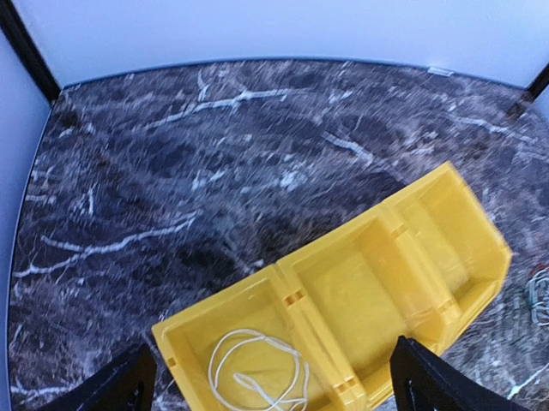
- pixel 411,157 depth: 40 centimeters.
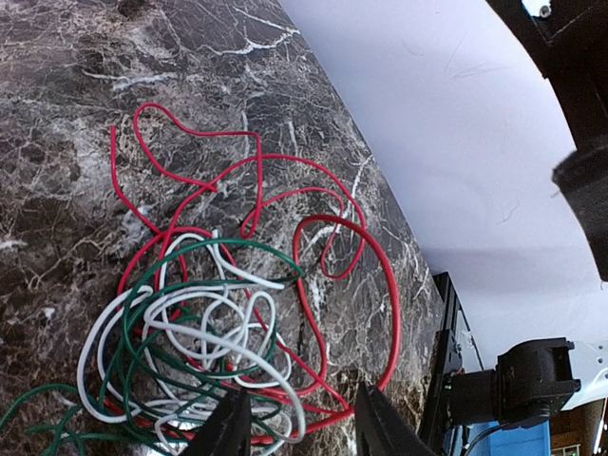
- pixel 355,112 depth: 43 centimeters.
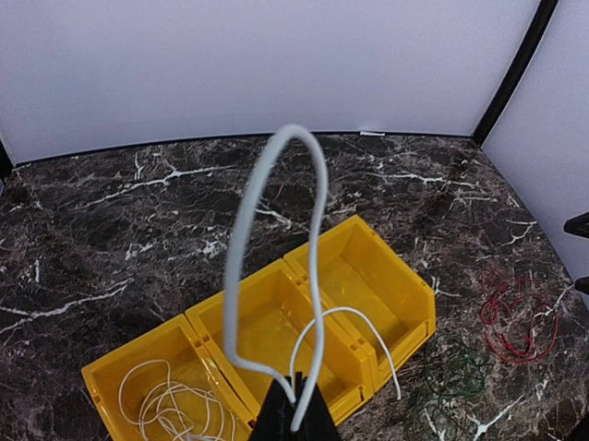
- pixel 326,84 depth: 58 centimeters.
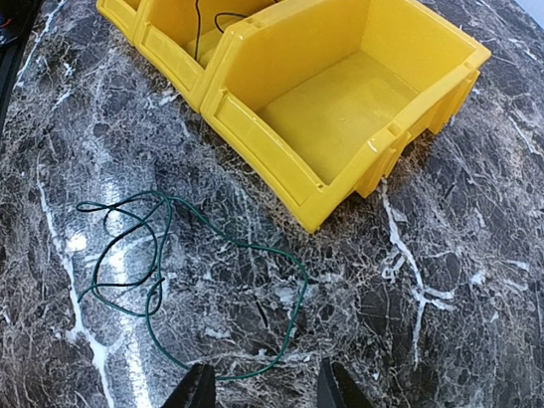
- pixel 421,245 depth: 22 centimeters.
